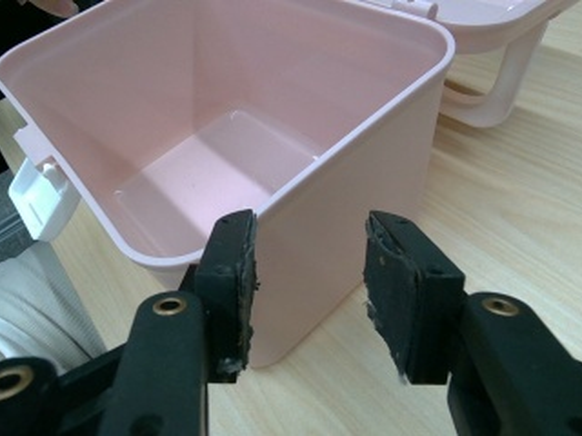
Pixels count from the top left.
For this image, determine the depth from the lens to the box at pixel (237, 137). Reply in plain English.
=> The box at pixel (237, 137) is at a depth of 33.9 cm.
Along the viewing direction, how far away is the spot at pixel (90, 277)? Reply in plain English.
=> From the viewpoint of this photo, the spot at pixel (90, 277) is 27.7 cm away.
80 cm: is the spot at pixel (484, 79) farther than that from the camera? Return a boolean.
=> false
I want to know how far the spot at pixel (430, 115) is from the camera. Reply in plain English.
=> The spot at pixel (430, 115) has a depth from the camera of 17.1 cm.
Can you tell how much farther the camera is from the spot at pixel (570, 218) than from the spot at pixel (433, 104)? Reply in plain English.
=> Measured from the camera, the spot at pixel (570, 218) sits behind the spot at pixel (433, 104) by 8.0 cm.
